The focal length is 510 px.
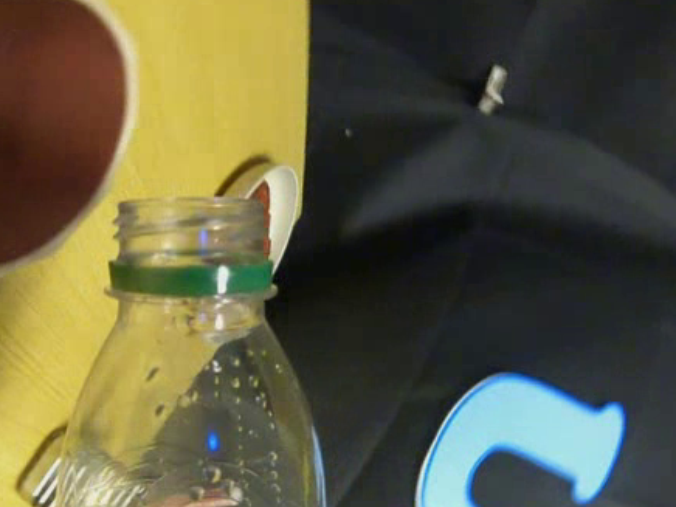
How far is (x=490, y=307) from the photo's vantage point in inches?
30.20

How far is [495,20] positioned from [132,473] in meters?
0.945

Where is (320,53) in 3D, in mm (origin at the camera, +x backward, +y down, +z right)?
(-981, -474, -11)

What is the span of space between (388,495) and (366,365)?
8.04 inches

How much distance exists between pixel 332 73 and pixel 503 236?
485 millimetres

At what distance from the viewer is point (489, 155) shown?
938 millimetres

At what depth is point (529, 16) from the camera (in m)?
0.748

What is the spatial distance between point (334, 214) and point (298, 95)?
0.284 meters

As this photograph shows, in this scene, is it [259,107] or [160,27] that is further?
[259,107]

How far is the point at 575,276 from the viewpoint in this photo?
827mm

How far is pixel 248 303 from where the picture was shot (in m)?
0.098

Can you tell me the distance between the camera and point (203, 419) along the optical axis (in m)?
0.087

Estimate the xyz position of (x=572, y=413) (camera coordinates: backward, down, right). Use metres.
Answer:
(-0.676, 0.247, 0.369)

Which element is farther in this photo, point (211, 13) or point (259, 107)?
point (259, 107)

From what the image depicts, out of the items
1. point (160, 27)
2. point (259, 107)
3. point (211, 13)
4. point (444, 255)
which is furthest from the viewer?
point (444, 255)

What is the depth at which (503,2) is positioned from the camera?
2.450 feet

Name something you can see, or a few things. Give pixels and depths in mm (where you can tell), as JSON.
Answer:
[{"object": "clear plastic bottle", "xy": [189, 455]}, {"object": "black cloth wall", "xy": [593, 222], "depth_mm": 906}]

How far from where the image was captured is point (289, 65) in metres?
0.551
